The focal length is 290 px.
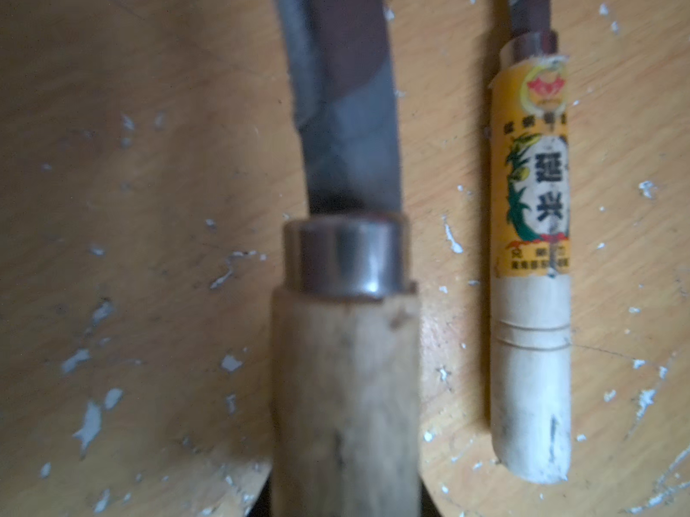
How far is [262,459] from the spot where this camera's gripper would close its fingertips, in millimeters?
31

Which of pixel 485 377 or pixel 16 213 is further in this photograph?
pixel 485 377

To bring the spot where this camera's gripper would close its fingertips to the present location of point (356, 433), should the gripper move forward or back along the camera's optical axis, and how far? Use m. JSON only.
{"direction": "back", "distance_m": 0.050}

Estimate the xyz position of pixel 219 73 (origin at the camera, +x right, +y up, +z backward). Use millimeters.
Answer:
(-38, 52, -87)

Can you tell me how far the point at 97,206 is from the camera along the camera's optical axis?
0.084 metres

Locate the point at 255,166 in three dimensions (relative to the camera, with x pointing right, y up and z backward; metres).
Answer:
(-0.028, 0.027, -0.092)

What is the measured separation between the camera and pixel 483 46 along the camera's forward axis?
103 mm

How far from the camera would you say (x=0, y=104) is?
0.254 feet

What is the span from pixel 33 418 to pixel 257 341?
6.9cm

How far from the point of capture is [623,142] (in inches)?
4.69

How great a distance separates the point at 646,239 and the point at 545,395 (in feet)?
0.279

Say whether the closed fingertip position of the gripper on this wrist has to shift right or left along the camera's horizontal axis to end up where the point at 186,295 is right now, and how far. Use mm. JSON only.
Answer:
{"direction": "left", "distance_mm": 48}

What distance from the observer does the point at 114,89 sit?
3.24 inches

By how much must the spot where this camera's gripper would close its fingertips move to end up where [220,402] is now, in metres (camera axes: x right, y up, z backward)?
(-0.040, 0.006, -0.001)

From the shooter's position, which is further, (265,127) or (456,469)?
(456,469)

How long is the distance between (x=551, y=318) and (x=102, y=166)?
0.144 m

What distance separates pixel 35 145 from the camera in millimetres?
80

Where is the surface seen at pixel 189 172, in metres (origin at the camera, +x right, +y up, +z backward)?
(-0.048, 0.025, -0.088)

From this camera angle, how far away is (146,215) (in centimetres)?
8.7

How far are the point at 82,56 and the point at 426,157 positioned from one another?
0.350ft

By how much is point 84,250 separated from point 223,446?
0.074 m

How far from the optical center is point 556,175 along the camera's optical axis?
91 mm

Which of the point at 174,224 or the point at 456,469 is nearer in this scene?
the point at 174,224

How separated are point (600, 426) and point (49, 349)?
21.2cm

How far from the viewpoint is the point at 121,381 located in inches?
3.52
